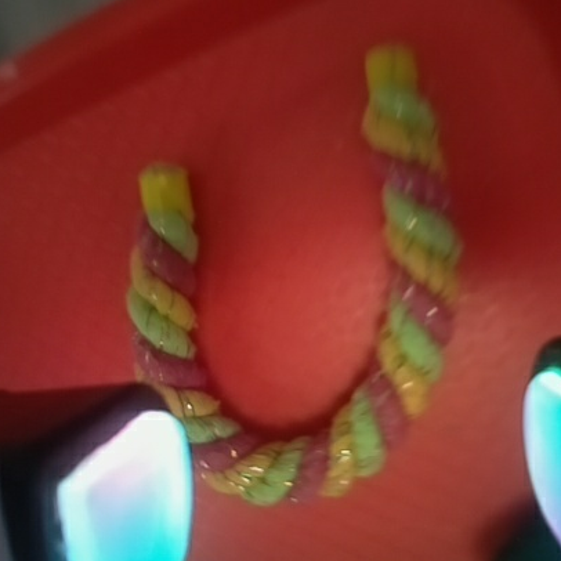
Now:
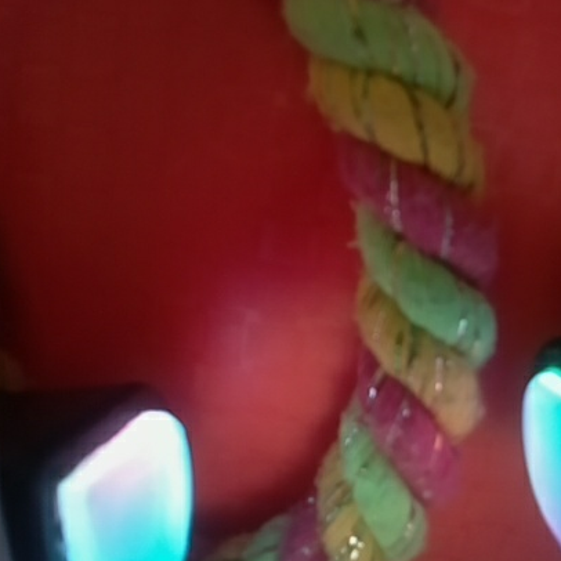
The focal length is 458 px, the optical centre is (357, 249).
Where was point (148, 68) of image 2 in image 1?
[310, 188]
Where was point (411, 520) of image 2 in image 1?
[378, 448]
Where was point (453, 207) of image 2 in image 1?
[437, 303]
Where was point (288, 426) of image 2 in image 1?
[324, 389]
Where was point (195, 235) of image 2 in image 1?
[307, 276]
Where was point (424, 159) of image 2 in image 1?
[429, 279]
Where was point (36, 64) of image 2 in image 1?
[252, 168]
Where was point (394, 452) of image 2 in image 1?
[378, 411]
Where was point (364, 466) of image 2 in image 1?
[362, 414]
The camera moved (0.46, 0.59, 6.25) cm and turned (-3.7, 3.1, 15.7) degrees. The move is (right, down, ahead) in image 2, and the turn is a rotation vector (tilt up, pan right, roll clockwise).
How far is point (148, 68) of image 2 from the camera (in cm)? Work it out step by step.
Match in image 1: (310, 188)
Lens distortion: too large to triangulate
Depth: about 6.4 cm
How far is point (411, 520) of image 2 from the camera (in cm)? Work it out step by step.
Match in image 1: (378, 448)
Lens distortion: too large to triangulate
Depth: about 5.9 cm
